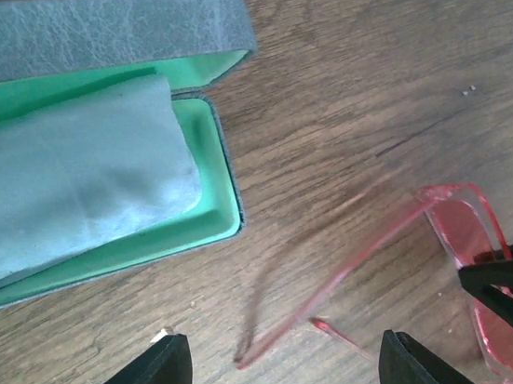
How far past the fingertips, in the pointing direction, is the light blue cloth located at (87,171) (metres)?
Roughly 0.08m.

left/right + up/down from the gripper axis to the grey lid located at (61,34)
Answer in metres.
Move the gripper 0.05m to the left and 0.08m up.

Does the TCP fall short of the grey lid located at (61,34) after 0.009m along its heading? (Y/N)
Y

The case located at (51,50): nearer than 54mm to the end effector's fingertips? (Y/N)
N

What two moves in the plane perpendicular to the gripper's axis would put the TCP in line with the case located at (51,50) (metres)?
In the gripper frame, pointing the fingers straight at the case located at (51,50) calls for a shift of 0.05m to the left and 0.07m up.

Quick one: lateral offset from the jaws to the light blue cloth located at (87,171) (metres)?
About 0.09m to the left, I think.

